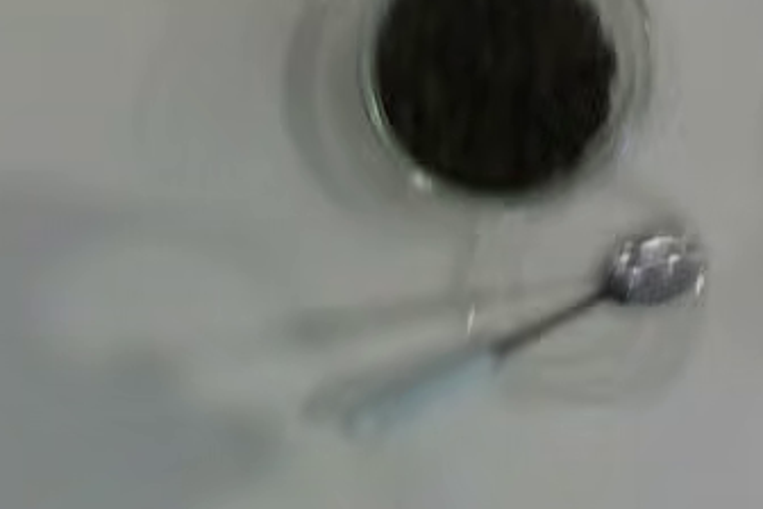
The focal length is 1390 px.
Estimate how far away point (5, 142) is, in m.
0.473
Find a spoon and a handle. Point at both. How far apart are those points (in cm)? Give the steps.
Spoon: at (655, 266), depth ≈ 50.4 cm
Handle: at (378, 403), depth ≈ 49.7 cm
Offset in the image plane ≈ 11.2 cm
Depth offset = 50.4 − 49.7 = 0.7 cm
Distance = √(offset in the image plane² + depth offset²) = √(11.2² + 0.7²) = 11.2 cm
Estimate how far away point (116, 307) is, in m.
0.483
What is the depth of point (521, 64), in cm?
41.9
